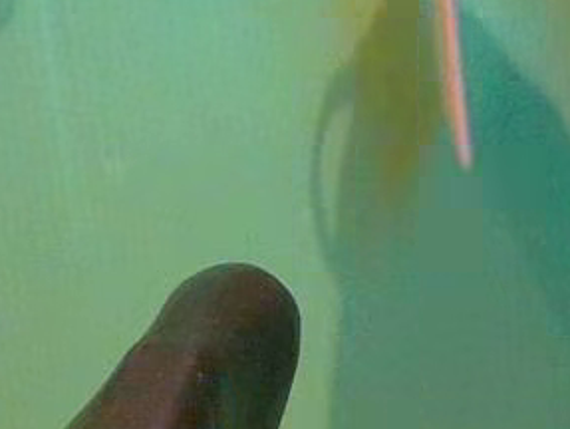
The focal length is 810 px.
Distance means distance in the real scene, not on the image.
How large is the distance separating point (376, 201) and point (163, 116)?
5.8 centimetres

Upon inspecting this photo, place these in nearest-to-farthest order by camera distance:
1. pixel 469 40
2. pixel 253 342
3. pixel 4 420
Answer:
pixel 253 342 → pixel 469 40 → pixel 4 420

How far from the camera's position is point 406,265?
212 millimetres

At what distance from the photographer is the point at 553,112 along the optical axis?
0.200m

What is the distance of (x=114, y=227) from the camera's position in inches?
8.63

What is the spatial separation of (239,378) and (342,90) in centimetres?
13.5

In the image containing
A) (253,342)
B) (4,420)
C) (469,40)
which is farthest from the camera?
(4,420)

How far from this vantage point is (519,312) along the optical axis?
210 mm

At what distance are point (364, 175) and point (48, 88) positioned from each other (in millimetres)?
81

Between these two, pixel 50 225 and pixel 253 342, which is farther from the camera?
pixel 50 225

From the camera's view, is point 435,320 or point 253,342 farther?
point 435,320

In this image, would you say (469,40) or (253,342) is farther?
(469,40)

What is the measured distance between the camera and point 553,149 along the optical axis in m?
0.201

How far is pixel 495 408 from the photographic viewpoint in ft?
0.708

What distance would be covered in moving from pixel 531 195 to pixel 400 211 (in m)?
0.034

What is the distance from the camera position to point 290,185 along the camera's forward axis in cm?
21.2

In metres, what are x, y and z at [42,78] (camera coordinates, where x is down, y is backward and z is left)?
(-0.033, -0.215, 0.059)

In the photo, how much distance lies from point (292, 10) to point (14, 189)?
3.31 inches

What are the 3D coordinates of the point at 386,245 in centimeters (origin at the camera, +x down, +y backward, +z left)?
(0.8, -21.2, -2.7)

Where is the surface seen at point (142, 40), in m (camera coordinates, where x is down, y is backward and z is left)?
(-0.043, -0.211, 0.034)

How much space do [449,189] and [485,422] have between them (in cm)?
6.6

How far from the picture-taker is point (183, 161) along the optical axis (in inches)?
8.43

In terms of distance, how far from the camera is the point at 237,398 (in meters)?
0.080
